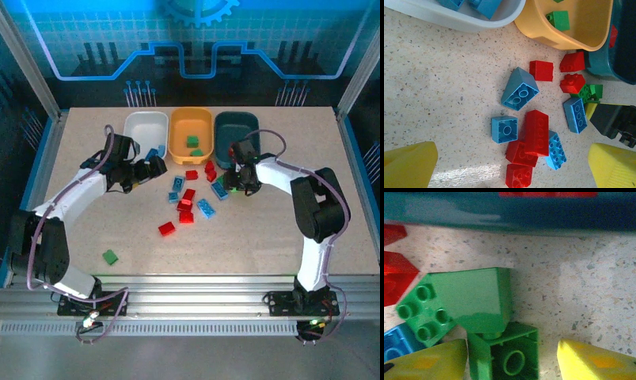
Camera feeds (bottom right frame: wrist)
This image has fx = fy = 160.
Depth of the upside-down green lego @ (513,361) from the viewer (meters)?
0.086 metres
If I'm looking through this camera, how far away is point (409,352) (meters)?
0.087 metres
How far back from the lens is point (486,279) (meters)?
0.067 metres
